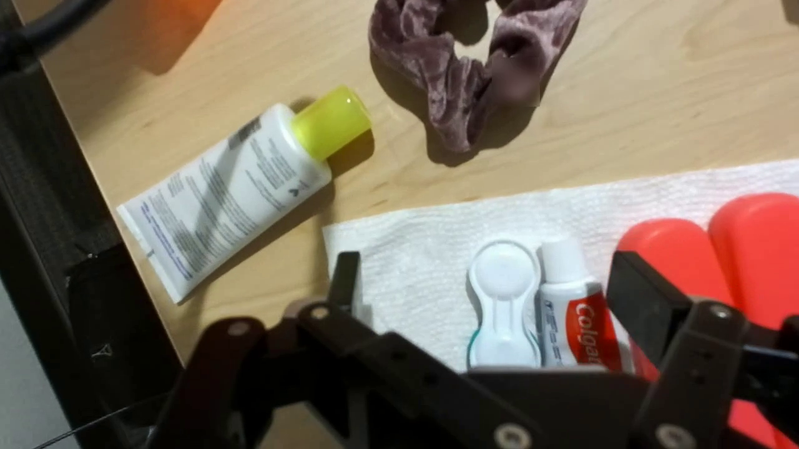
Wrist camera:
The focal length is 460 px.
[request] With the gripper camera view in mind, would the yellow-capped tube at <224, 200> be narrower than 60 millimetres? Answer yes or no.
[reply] Yes
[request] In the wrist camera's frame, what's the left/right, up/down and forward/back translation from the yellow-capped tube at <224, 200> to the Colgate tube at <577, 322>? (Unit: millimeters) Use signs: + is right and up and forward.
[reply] [+149, -51, -7]
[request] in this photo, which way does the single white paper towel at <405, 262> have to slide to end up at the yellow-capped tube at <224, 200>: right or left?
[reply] left
